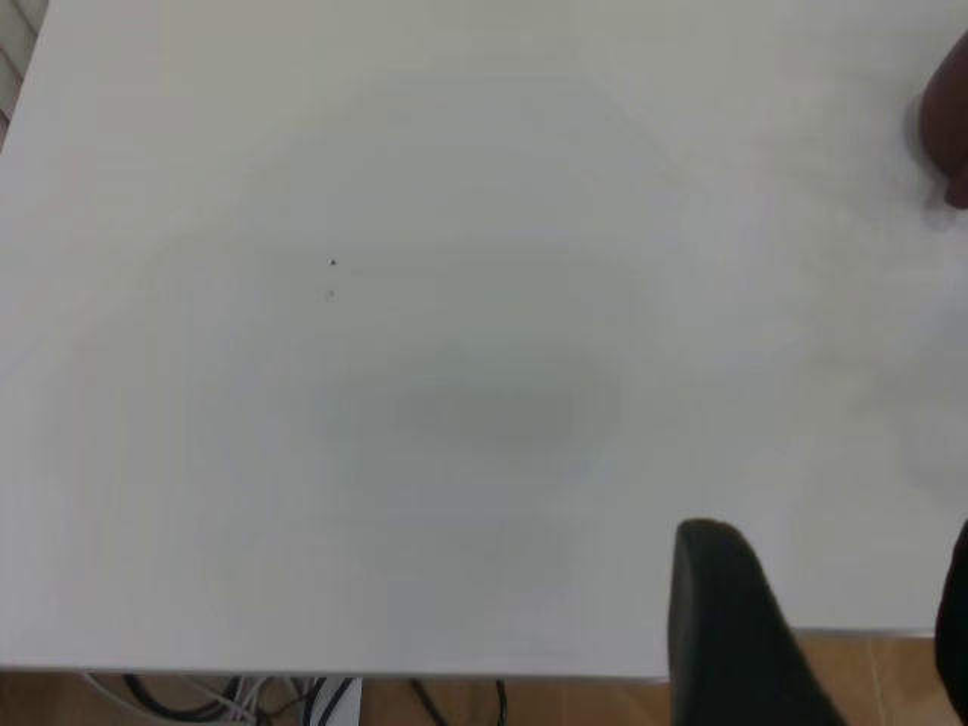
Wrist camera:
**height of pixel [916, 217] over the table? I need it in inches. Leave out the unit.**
0.0

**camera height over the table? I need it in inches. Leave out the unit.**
18.8

